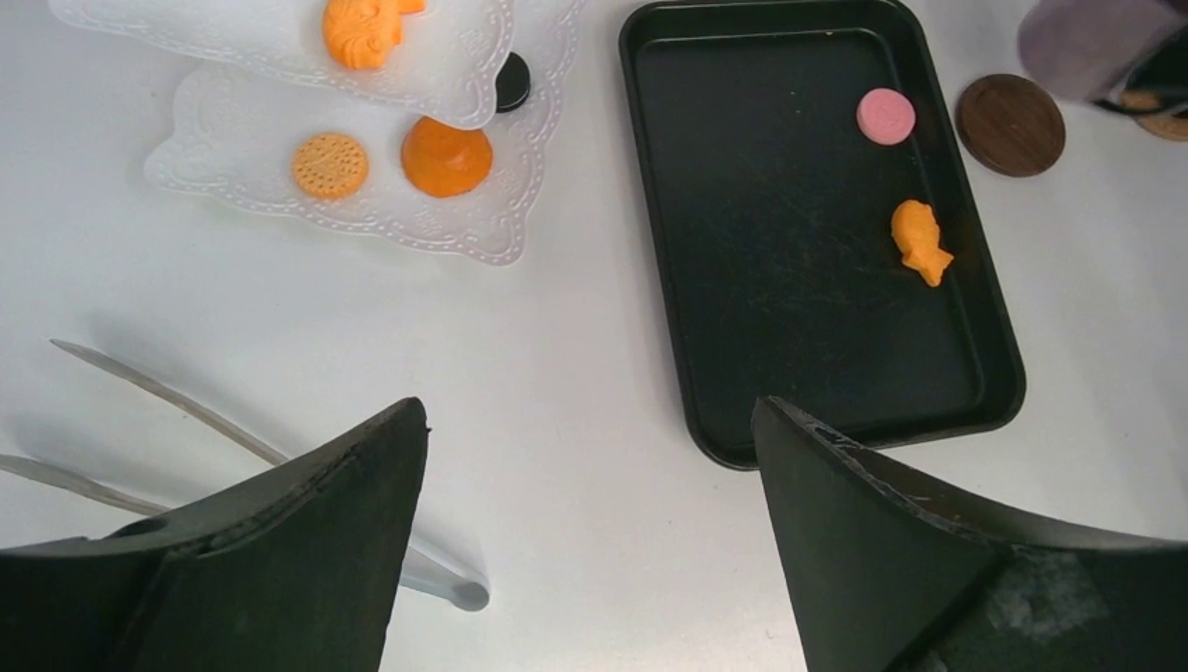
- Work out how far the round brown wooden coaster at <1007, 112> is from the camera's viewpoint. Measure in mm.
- ~478 mm
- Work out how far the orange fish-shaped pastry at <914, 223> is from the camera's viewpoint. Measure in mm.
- ~432 mm
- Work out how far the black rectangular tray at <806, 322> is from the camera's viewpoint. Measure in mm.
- ~426 mm
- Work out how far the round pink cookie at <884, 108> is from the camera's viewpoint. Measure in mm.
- ~463 mm
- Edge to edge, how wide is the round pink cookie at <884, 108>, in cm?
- ~4.4 cm
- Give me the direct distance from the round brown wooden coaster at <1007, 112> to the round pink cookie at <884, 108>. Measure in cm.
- ~10.8 cm
